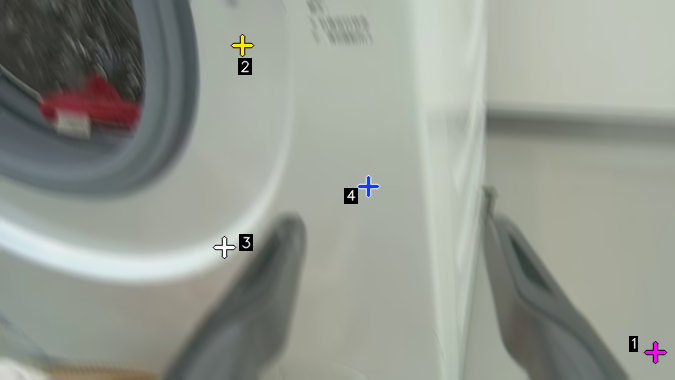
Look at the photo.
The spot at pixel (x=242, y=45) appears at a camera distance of 25.2 cm.
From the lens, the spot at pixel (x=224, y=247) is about 33.6 cm away.
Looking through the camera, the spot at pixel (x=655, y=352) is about 45.7 cm away.
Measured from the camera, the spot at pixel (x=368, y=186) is 25.9 cm away.
